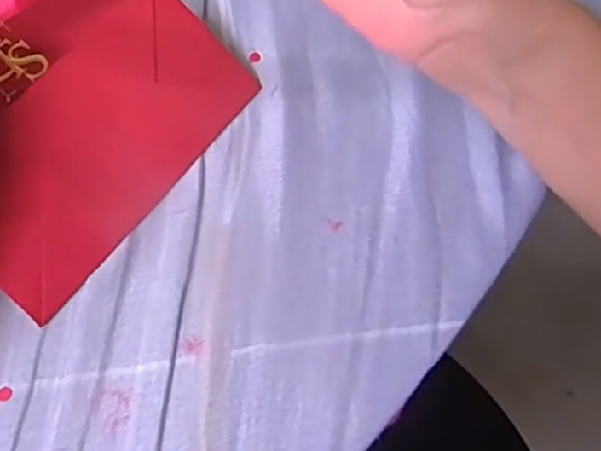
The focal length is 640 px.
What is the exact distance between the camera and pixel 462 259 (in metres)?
0.289

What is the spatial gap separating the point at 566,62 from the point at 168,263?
0.159 meters

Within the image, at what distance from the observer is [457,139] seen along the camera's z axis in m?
0.300

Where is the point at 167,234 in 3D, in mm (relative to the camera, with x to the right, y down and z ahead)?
(-56, 4, 264)

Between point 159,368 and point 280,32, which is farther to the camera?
point 280,32

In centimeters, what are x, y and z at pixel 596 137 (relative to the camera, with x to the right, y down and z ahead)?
(10.2, -3.3, 25.4)

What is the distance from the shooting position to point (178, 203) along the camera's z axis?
26.9 cm

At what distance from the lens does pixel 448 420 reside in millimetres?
538

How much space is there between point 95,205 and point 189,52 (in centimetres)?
7.8

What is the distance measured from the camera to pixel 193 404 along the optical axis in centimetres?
25.1

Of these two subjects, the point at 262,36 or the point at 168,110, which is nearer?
the point at 168,110

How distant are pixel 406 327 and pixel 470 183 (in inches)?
2.75

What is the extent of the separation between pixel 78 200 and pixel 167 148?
45 millimetres

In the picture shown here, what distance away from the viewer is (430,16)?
207mm

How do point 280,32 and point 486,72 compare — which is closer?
point 486,72

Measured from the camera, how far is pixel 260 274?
269 mm

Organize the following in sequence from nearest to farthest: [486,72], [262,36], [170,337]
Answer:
[486,72] → [170,337] → [262,36]

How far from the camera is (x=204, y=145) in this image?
27.7cm

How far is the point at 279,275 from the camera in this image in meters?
0.270

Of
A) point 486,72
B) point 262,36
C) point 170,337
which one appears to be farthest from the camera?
point 262,36

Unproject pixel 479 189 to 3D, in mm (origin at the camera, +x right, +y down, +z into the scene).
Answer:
(73, -17, 297)

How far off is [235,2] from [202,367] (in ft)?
0.546
